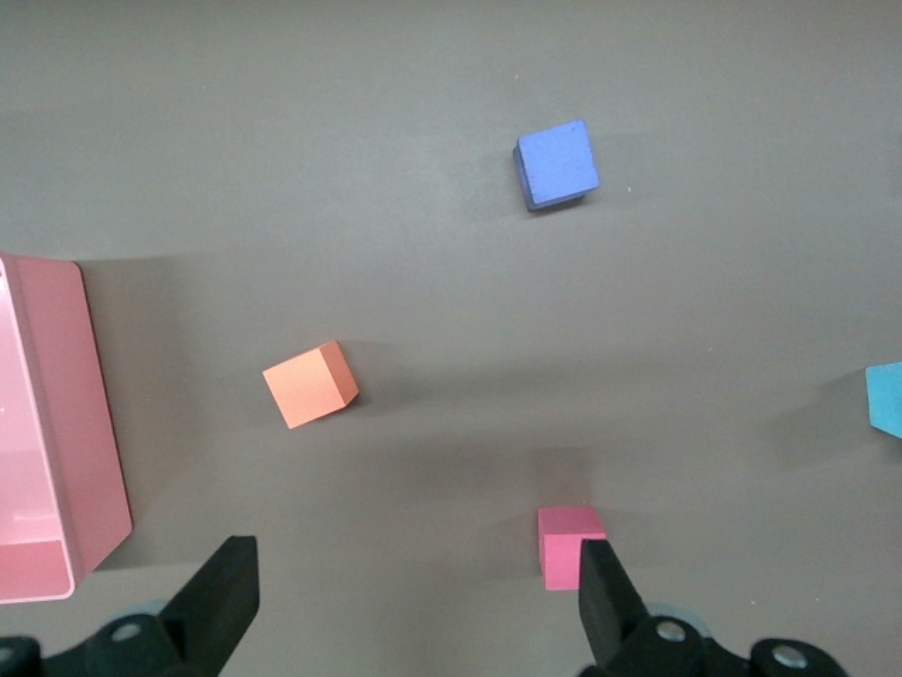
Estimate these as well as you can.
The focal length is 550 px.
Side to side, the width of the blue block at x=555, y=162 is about 6 centimetres.
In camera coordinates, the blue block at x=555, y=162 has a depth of 47 centimetres.
